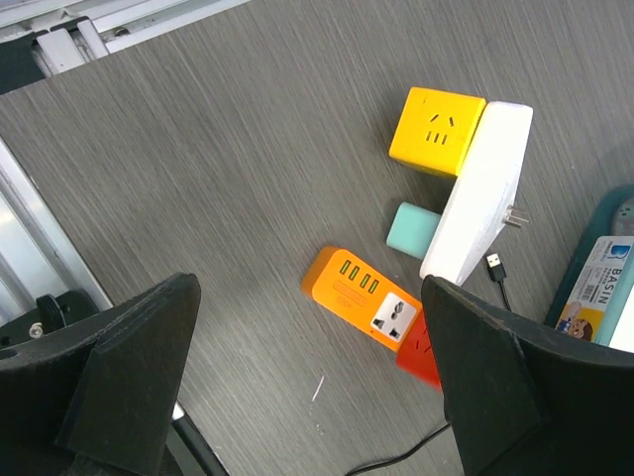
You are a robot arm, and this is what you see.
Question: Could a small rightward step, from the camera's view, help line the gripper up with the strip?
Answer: yes

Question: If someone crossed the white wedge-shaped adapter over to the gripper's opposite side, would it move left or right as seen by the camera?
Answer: left

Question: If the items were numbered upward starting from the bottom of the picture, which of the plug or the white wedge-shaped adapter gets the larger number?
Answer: the white wedge-shaped adapter

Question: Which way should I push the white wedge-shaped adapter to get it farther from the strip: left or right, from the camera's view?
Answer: right

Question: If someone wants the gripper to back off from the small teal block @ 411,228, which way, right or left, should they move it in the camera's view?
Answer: left

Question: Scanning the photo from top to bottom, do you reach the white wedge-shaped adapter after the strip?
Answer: no

